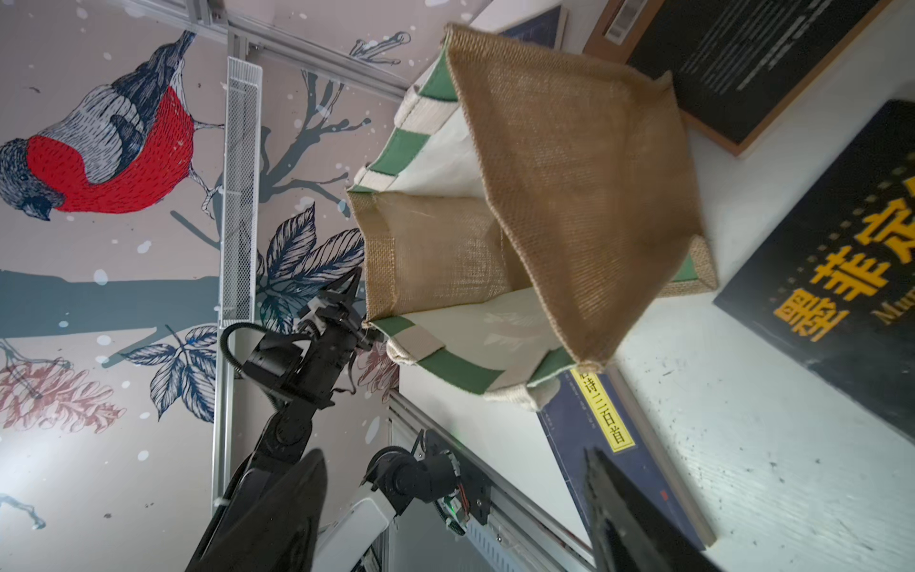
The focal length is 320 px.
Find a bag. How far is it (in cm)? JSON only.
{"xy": [525, 197], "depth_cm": 17.6}
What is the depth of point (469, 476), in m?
0.54
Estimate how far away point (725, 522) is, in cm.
26.4
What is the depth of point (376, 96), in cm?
80.9
